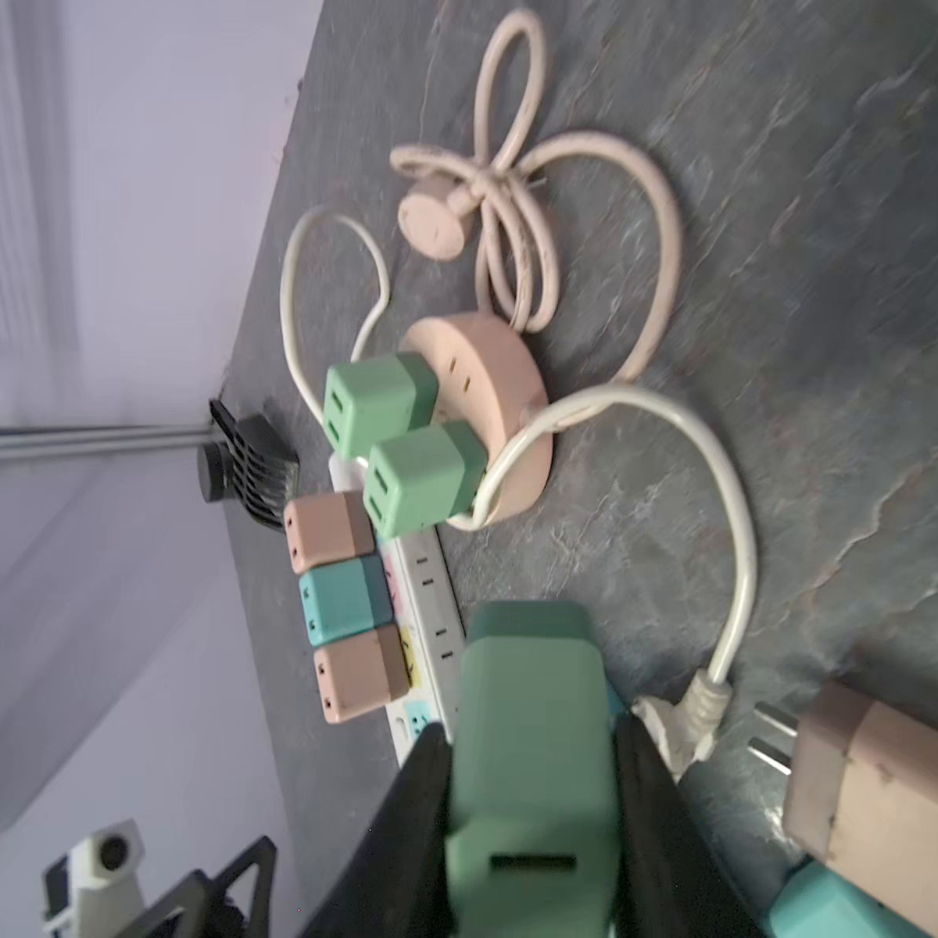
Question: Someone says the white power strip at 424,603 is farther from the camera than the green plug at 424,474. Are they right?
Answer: yes

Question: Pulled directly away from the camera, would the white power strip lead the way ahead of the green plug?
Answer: yes

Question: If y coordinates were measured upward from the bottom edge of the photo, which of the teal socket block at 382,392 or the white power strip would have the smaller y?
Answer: the white power strip

